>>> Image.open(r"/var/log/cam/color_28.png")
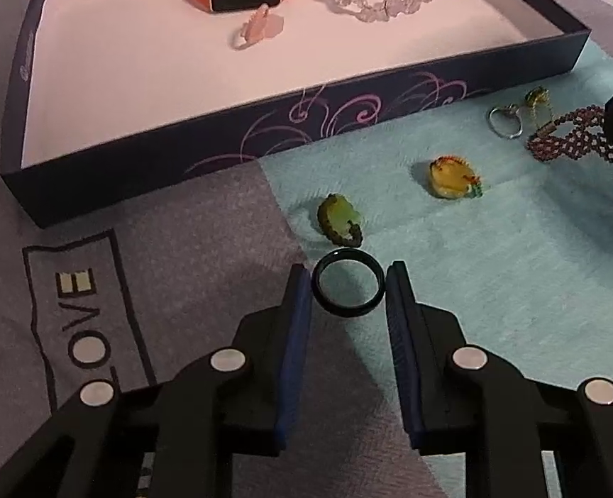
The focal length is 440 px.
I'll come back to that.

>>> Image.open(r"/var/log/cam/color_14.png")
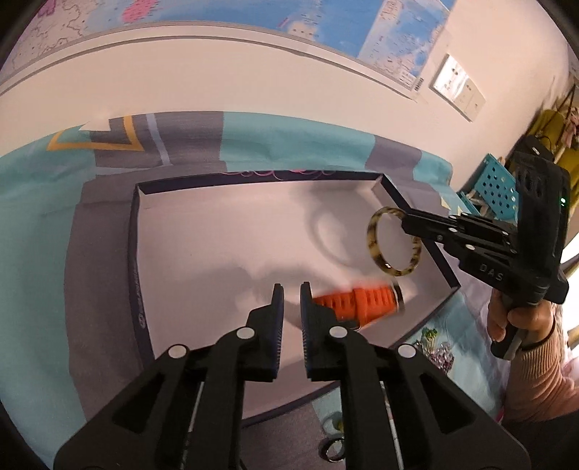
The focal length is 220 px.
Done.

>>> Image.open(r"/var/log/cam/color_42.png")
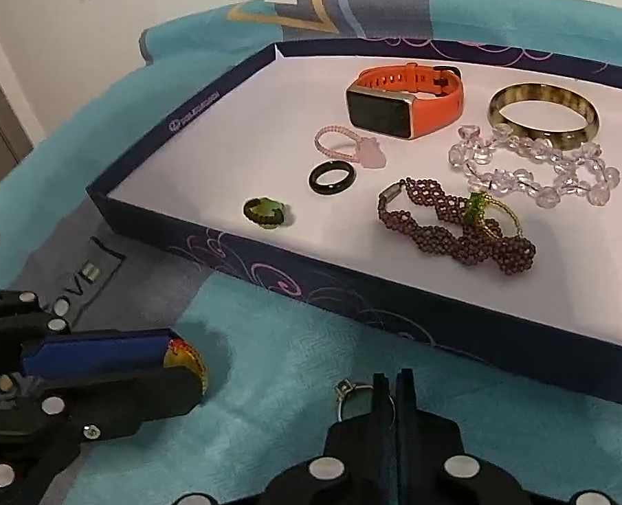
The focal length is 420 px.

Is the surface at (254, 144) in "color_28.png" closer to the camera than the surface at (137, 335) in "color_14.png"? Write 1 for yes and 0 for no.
0
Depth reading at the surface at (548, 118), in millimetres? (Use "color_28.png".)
190 mm
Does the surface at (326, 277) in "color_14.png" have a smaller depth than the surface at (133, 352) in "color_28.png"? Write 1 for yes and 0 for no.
0
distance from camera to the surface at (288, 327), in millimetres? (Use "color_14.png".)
152 mm
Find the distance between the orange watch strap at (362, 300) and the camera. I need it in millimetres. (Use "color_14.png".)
131 mm
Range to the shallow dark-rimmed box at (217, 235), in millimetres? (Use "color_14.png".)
179 mm
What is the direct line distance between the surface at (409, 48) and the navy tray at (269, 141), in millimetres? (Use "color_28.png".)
106 mm
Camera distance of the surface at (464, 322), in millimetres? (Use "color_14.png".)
208 mm
